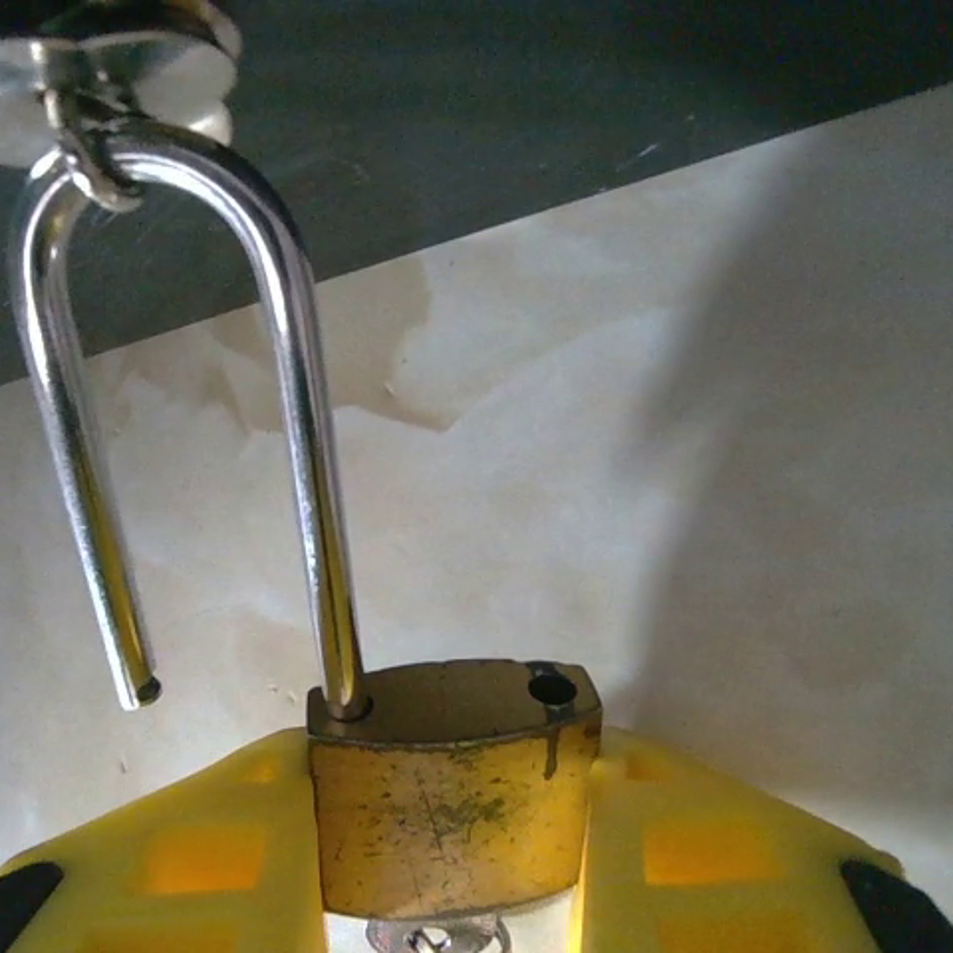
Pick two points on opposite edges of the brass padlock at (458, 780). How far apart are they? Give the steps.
Real size ≈ 2.7 cm
Endpoints: (449, 661), (469, 913)
Apparent size = √((469 - 449)² + (913 - 661)²) = 253 px
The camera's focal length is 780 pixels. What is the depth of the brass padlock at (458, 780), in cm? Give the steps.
Distance = focal length × real size / apparent size = 780 × 2.7 / 253 = 8.3 cm
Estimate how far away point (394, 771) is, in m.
0.08
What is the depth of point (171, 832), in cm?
7.0
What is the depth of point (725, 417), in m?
0.09
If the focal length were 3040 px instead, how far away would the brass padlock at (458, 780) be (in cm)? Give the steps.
Distance = focal length × real size / apparent size = 3040 × 2.7 / 253 = 32.4 cm
